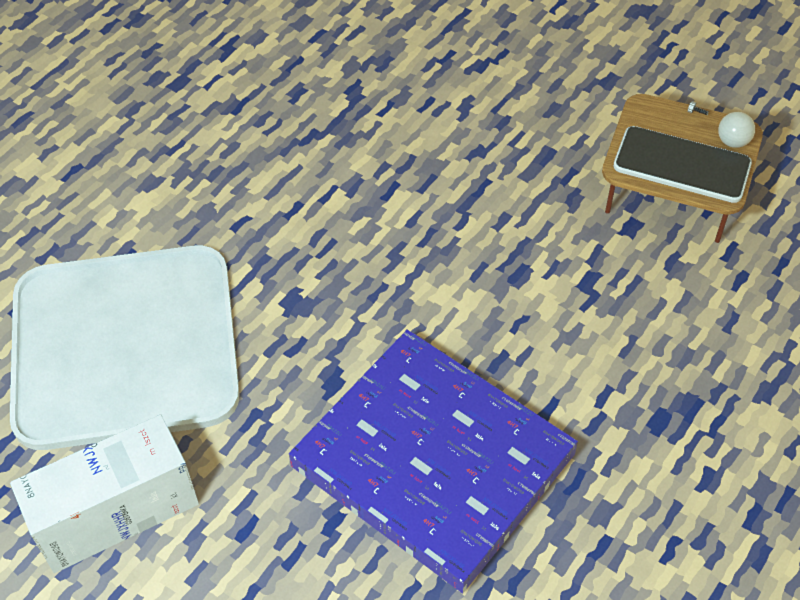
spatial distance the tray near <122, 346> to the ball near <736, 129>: 0.76m
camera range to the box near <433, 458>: 1.30m
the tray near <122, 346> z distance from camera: 1.42m
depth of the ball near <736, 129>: 1.46m
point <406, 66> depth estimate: 1.69m
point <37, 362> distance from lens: 1.41m
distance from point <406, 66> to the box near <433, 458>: 0.62m
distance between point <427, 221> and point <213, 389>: 0.34m
